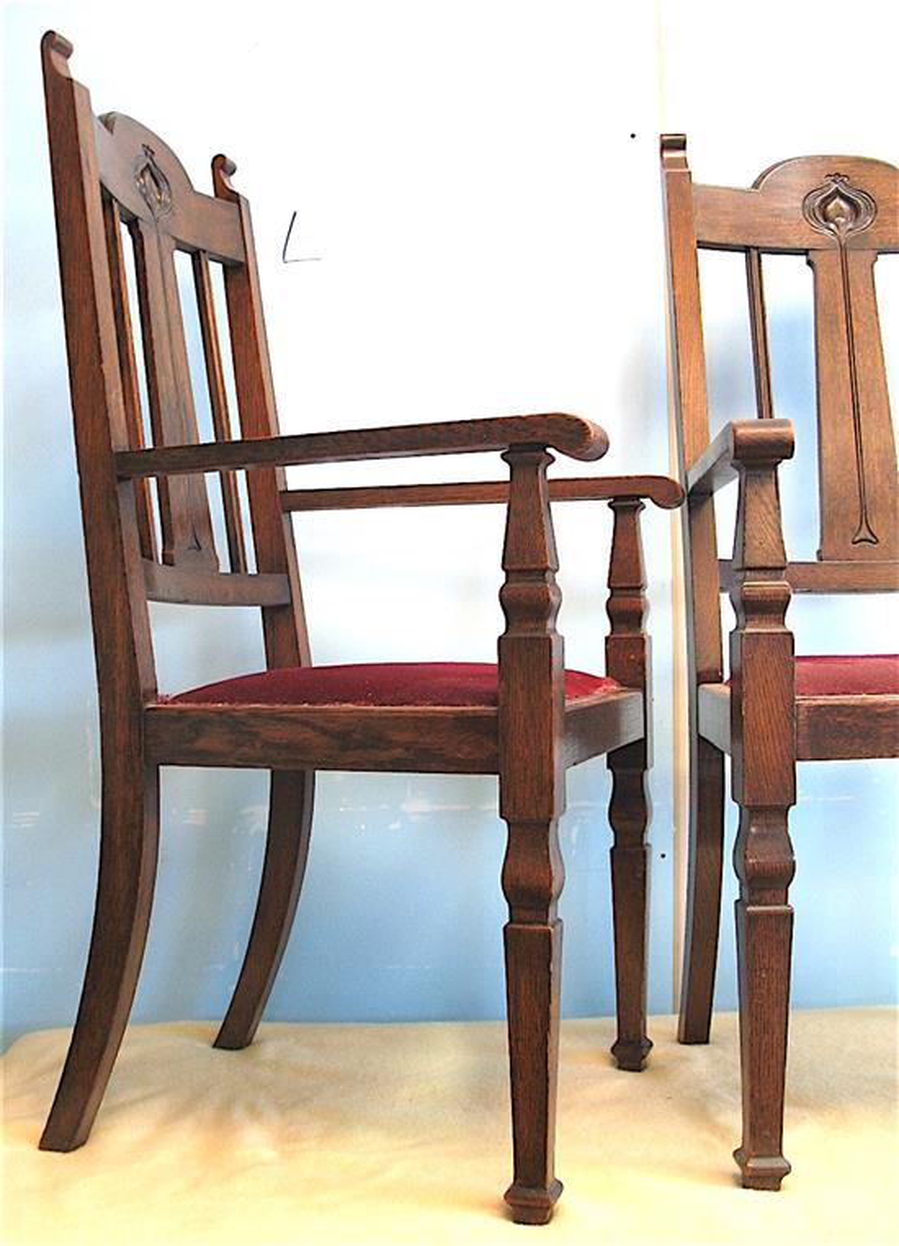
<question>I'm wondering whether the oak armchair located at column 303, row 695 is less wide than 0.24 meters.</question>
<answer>no</answer>
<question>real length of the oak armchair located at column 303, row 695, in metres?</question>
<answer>Lengthwise, the oak armchair located at column 303, row 695 comes in at around 1.20 meters.</answer>
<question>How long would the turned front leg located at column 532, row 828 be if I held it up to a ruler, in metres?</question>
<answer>At its longest, the turned front leg located at column 532, row 828 measures roughly 0.66 meters.</answer>
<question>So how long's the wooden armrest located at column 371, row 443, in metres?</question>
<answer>The longest visible dimension of the wooden armrest located at column 371, row 443 is 0.42 meters.</answer>
